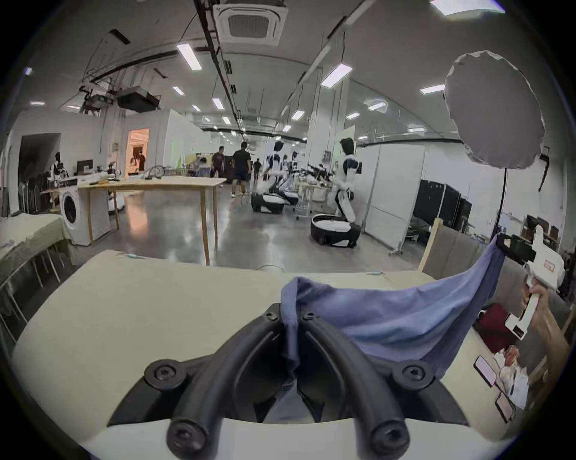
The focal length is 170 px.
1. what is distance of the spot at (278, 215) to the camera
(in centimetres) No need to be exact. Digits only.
353
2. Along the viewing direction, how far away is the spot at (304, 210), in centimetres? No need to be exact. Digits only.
432
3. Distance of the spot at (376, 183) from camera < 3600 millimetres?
Yep.
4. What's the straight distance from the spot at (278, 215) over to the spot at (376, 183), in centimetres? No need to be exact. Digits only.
206
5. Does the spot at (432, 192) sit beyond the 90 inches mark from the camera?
Yep.
